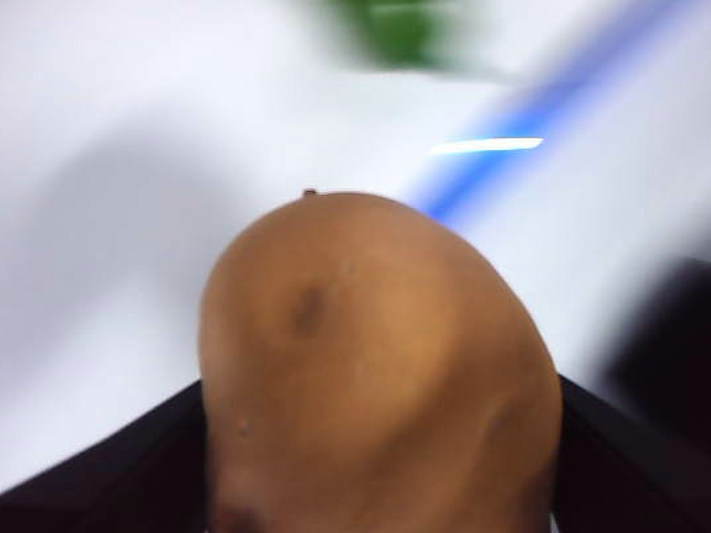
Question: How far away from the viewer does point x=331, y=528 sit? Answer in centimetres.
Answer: 7.6cm

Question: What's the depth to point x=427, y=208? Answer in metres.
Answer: 0.244m

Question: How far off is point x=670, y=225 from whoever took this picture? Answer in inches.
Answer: 12.1in

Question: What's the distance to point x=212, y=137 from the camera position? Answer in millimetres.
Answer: 201mm

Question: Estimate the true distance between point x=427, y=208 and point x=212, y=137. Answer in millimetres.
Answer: 90mm

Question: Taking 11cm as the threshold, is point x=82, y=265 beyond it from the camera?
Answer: yep

